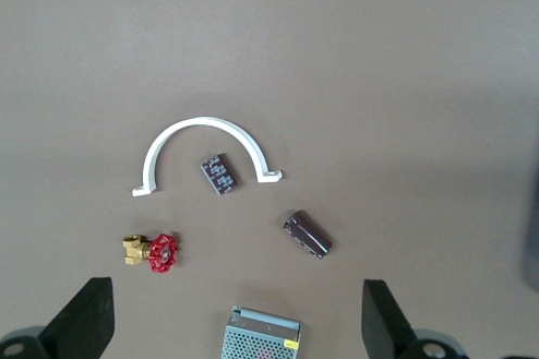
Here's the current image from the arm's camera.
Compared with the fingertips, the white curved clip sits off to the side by one centimetre right.
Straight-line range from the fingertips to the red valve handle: forty-two centimetres.
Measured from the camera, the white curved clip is fifty-three centimetres away.
